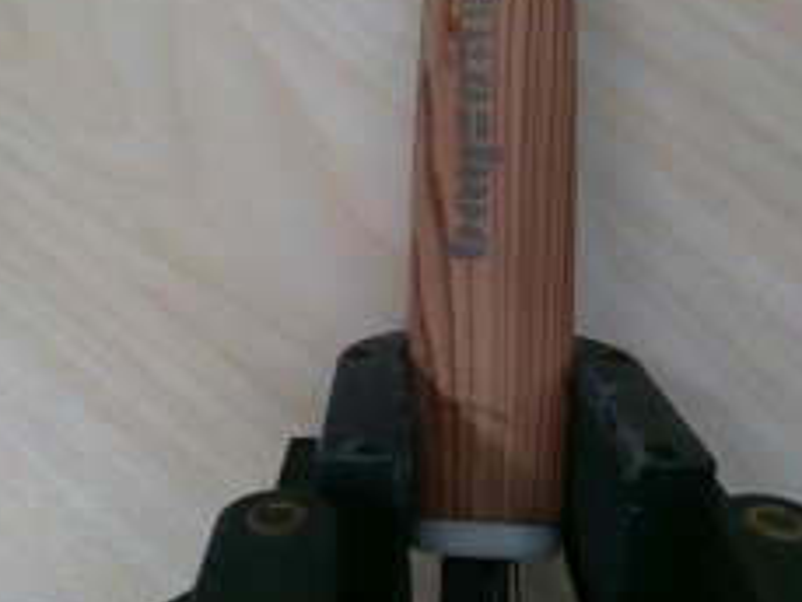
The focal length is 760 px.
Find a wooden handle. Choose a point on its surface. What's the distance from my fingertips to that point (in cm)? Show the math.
Where the fingertips would meet: pixel (465, 384), depth ≈ 11.2 cm
Wooden handle: pixel (495, 99), depth ≈ 8.5 cm
Forward = object depth − fingertip depth = 8.5 − 11.2 = -2.7 cm
Right of the fingertips ≈ 0.1 cm
Down from the fingertips ≈ -3.3 cm
Distance = √(forward² + right² + down²) = √((-2.7)² + 0.1² + (-3.3)²) = 4.3 cm
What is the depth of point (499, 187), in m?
0.09
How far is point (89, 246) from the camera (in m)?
0.12
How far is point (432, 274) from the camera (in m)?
0.09
